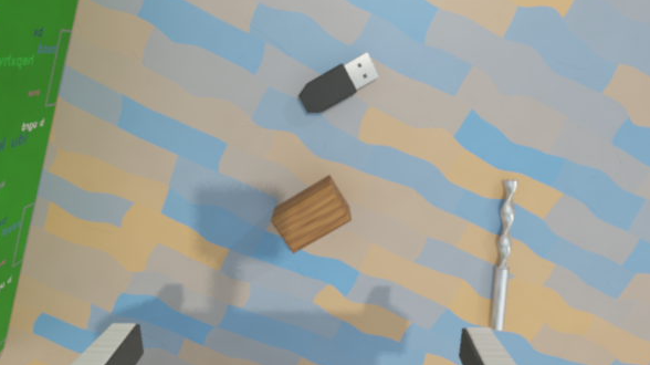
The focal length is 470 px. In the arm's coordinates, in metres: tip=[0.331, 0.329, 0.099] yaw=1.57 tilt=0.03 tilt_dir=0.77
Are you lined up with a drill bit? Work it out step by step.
Drill bit: pixel (504, 254)
Spot straight below the gripper: (310, 243)
Error right in the image: about 0.102 m
Error up in the image: about -0.013 m
Image right, in the arm's axes = (cos(yaw), sin(yaw)) = (cos(1.57), sin(1.57)) = (0.001, 1.000)
Image up, in the arm's axes = (-sin(yaw), cos(yaw)) = (-1.000, 0.001)
Move = error right * image right + error up * image up = 0.102 * (0.001, 1.000) + (-0.013) * (-1.000, 0.001) = (0.013, 0.102) m
Target = tip + move = (0.331, 0.329) + (0.013, 0.102) = (0.344, 0.431) m
Distance to move = sqrt(0.013^2 + 0.102^2) = 0.103 m
Lined up (within 0.02 m)? 0.103 >= 0.02, so no
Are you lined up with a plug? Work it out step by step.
Plug: pixel (337, 84)
Spot straight below the gripper: (310, 243)
Error right in the image: about 0.013 m
Error up in the image: about 0.072 m
Image right, in the arm's axes = (cos(yaw), sin(yaw)) = (cos(1.57), sin(1.57)) = (0.001, 1.000)
Image up, in the arm's axes = (-sin(yaw), cos(yaw)) = (-1.000, 0.001)
Move = error right * image right + error up * image up = 0.013 * (0.001, 1.000) + 0.072 * (-1.000, 0.001) = (-0.072, 0.013) m
Target = tip + move = (0.331, 0.329) + (-0.072, 0.013) = (0.259, 0.342) m
Distance to move = sqrt((-0.072)^2 + 0.013^2) = 0.073 m
Lined up (within 0.02 m)? 0.073 >= 0.02, so no
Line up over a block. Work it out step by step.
Block: pixel (311, 215)
Spot straight below the gripper: (310, 243)
Error right in the image: about 0.001 m
Error up in the image: about 0.014 m
Image right, in the arm's axes = (cos(yaw), sin(yaw)) = (cos(1.57), sin(1.57)) = (0.001, 1.000)
Image up, in the arm's axes = (-sin(yaw), cos(yaw)) = (-1.000, 0.001)
Move = error right * image right + error up * image up = 0.001 * (0.001, 1.000) + 0.014 * (-1.000, 0.001) = (-0.014, 0.001) m
Target = tip + move = (0.331, 0.329) + (-0.014, 0.001) = (0.317, 0.330) m
Distance to move = sqrt((-0.014)^2 + 0.001^2) = 0.014 m
Lined up before moving (within 0.02 m)? 0.014 < 0.02, so yes
